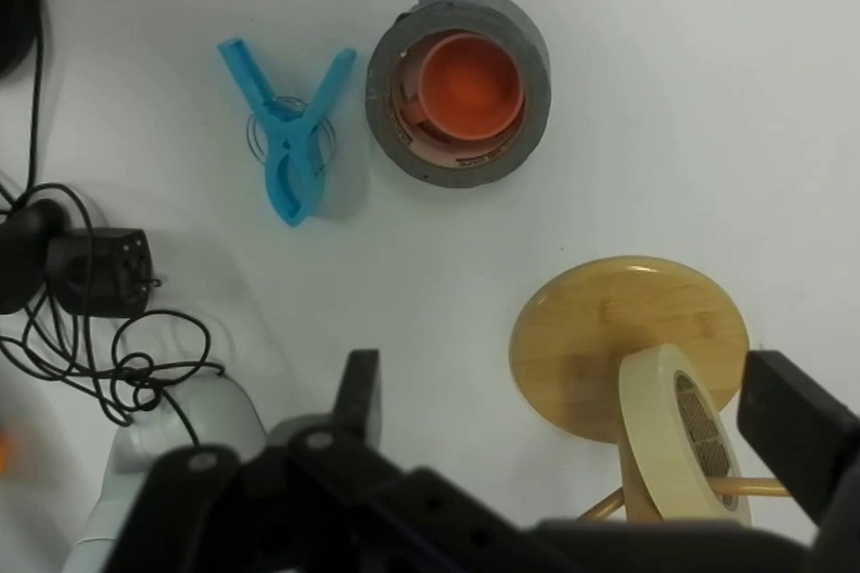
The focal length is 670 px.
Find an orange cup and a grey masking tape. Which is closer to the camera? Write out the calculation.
Orange cup: pixel (467, 103), depth ≈ 40.0 cm
Grey masking tape: pixel (455, 7), depth ≈ 33.5 cm
Depths: 33.5 < 40.0
Closer: grey masking tape
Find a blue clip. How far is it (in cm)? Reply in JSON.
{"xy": [293, 167], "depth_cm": 44.7}
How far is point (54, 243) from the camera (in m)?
0.48
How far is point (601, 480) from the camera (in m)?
0.56
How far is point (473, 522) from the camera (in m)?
0.09
